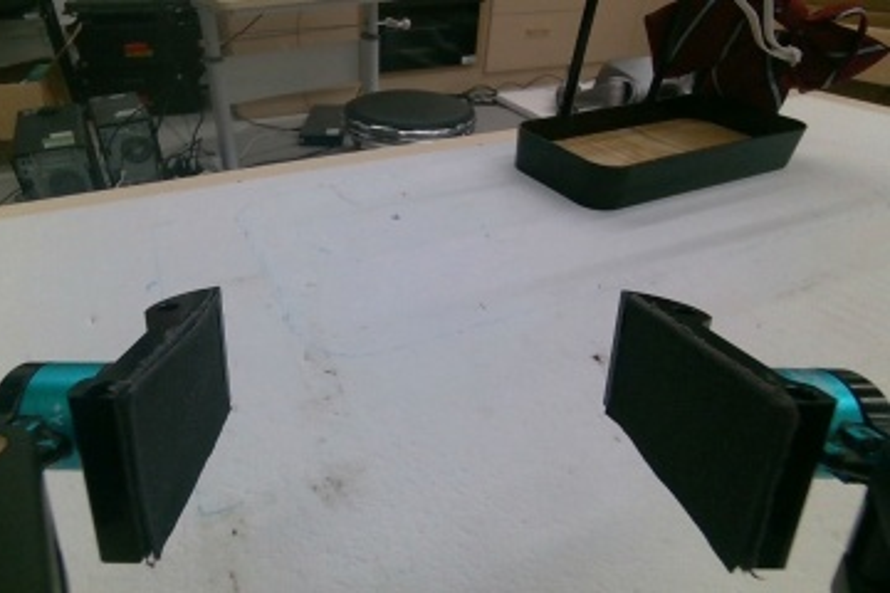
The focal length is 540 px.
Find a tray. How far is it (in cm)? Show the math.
Location: (611, 147)
Edge pixels: (521, 172), (805, 129)
Apparent size = sqrt((805 - 521)^2 + (172 - 129)^2) = 287 px
Real size: about 20.6 cm
Distance from the camera = focal length * real size / apparent size = 540 * 20.6 / 287 = 38.8 cm
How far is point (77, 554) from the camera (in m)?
0.163
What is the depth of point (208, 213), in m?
0.349
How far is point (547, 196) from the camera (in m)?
0.365
